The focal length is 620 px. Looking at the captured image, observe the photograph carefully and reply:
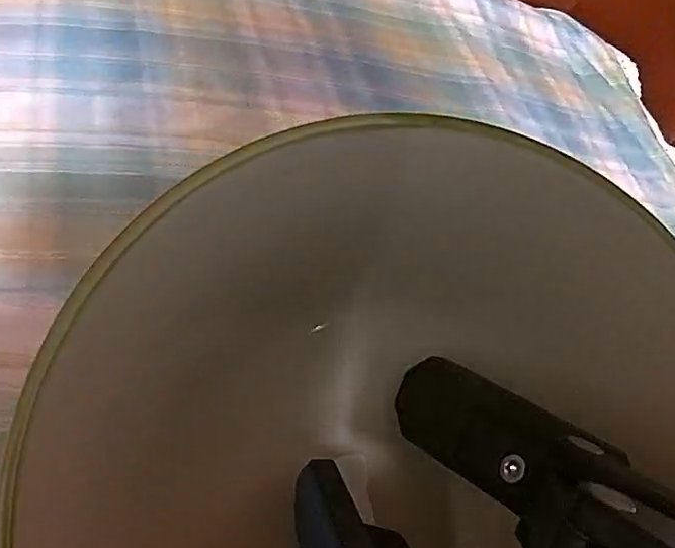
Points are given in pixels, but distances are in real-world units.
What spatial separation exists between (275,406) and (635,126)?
603 mm

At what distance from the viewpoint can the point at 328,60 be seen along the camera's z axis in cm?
41.3

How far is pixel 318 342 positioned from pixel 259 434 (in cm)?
2.1

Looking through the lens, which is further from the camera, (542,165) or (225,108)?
(225,108)

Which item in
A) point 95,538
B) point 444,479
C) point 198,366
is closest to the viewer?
point 95,538

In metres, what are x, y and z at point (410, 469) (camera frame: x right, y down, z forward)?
(0.017, 0.041, 0.127)

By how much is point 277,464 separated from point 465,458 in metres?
0.036

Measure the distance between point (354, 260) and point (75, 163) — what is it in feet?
0.712

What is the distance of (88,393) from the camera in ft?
0.265

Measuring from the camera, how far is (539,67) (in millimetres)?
560

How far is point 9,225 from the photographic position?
0.816 ft

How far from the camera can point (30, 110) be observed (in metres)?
0.286

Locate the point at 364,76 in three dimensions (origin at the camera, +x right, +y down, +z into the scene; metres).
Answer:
(0.023, -0.137, 0.420)

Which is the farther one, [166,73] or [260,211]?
[166,73]

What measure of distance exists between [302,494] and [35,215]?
206mm

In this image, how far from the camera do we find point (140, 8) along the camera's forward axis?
36.4 cm

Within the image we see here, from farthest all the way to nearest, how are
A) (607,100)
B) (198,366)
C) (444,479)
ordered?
(607,100)
(444,479)
(198,366)

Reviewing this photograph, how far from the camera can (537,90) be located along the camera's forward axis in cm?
53.0

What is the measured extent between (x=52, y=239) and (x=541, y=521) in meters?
0.238

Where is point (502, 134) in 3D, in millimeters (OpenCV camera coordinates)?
(29, -24, 103)

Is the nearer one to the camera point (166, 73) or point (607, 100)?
point (166, 73)

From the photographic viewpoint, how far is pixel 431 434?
0.385ft

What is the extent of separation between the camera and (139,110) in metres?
0.316
